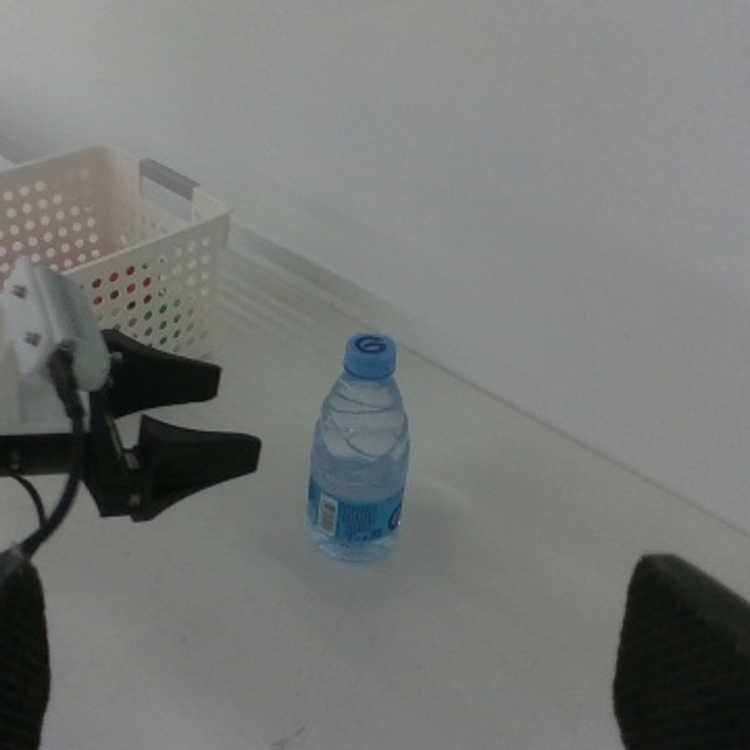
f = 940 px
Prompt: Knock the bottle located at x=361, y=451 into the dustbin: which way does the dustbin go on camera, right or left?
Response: Left.

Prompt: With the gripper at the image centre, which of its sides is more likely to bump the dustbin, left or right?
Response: Left.

